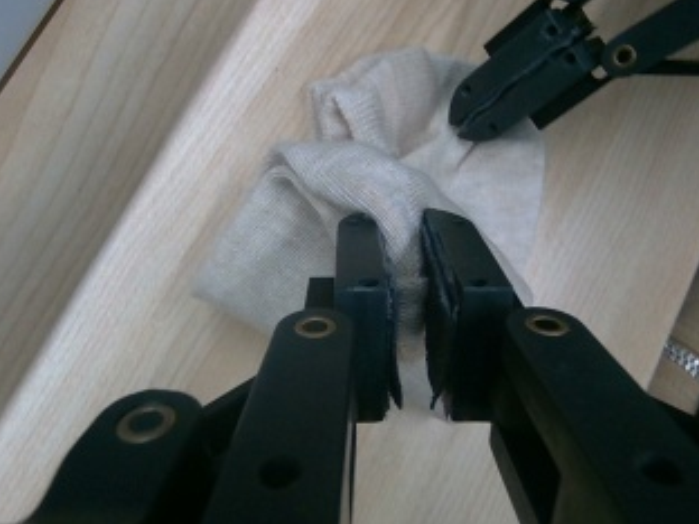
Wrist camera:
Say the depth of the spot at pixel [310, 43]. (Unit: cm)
15.1
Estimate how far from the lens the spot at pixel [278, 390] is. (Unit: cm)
6.4
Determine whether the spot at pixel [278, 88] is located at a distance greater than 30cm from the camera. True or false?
false
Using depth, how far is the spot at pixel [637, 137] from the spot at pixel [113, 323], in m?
0.182
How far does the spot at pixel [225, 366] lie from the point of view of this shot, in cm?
14.2
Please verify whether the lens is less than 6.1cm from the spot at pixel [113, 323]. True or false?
false
